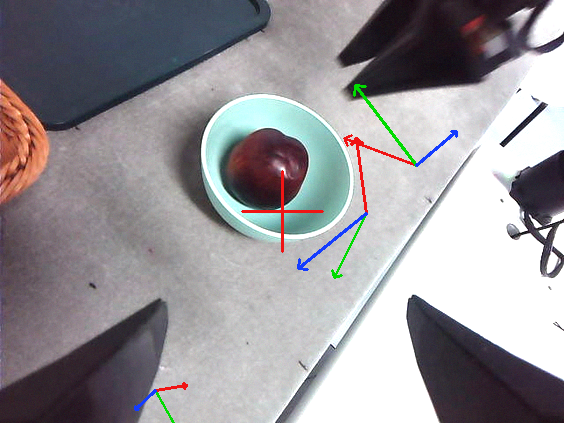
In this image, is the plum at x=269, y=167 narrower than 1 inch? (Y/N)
N
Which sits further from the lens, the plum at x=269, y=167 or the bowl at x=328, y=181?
bowl
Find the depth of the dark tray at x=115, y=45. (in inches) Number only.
13.3
